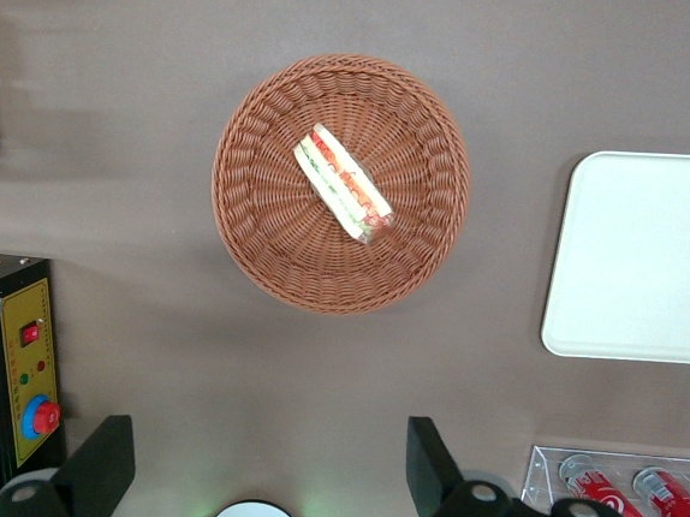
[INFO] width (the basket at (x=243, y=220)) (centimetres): 29.2
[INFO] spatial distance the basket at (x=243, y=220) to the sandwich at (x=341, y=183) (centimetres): 14.6
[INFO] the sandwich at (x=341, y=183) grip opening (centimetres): 5.2
